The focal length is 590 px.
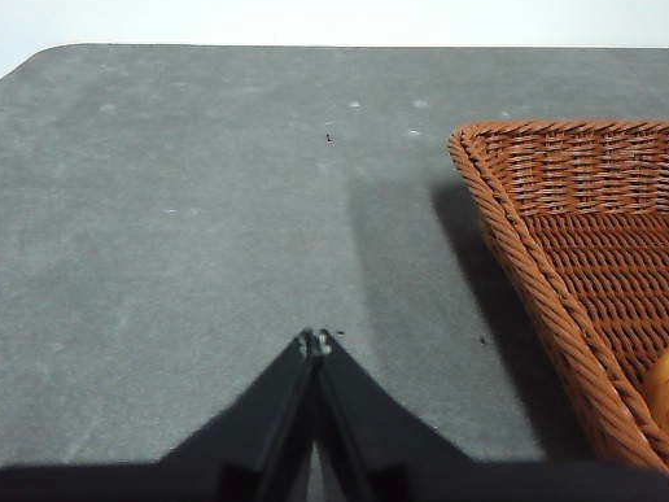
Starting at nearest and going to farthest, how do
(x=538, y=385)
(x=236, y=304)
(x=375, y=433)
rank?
1. (x=375, y=433)
2. (x=538, y=385)
3. (x=236, y=304)

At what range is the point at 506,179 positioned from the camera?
38.4 centimetres

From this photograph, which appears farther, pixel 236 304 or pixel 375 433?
pixel 236 304

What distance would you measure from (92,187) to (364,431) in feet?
1.260

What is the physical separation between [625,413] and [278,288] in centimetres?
19.2

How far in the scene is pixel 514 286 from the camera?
1.033ft

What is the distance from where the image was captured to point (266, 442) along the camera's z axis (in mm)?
84

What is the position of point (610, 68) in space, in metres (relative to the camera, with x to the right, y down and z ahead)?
(0.316, -0.210, 0.684)

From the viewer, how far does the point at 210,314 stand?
12.32 inches

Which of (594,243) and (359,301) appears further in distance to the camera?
(594,243)

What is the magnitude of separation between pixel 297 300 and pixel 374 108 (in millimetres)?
296

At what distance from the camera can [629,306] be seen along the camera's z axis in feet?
1.030

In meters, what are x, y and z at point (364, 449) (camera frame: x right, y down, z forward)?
(0.004, 0.027, 0.083)

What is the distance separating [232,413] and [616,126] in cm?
36.9

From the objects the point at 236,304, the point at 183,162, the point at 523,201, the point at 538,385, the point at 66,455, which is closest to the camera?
the point at 66,455

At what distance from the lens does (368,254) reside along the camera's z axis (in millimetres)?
363

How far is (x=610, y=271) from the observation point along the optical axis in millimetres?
340

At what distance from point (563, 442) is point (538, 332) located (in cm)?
5.2

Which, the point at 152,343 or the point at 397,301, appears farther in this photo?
the point at 397,301

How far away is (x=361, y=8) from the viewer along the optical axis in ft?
2.331

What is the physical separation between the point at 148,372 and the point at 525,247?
0.598ft

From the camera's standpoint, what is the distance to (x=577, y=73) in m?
0.663

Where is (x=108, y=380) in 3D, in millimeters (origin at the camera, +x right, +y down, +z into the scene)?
(-105, 60, 273)
